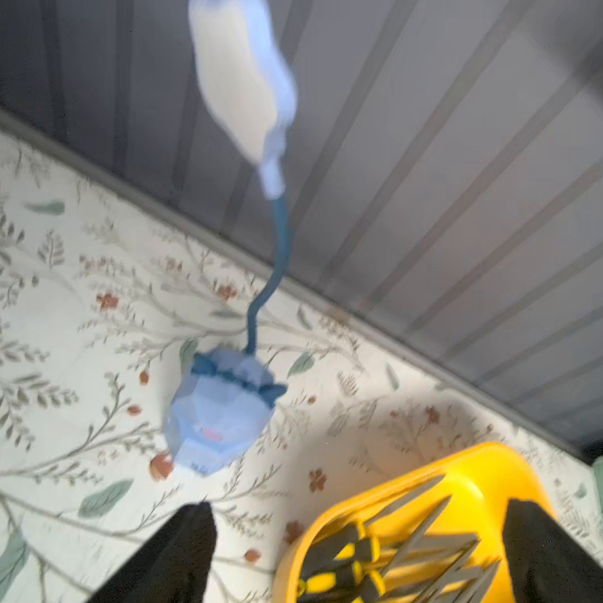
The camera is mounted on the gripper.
(1) Lateral shift needed to align the end effector with the black-and-yellow handles at 340,585?
Solution: left 0.009 m
(2) left or right of the jaws: the box at 488,466
Solution: right
(3) How far left or right should I steer the arm to line up with the small blue lamp at 215,419?
Solution: left 0.075 m
(4) Looking down the gripper's axis, how far ahead of the tips is the small blue lamp at 215,419?
Solution: 0.098 m
(5) Does pointing the jaws straight at the black-and-yellow handles at 340,585 require an upward or a downward shift in the gripper camera image?
Solution: down
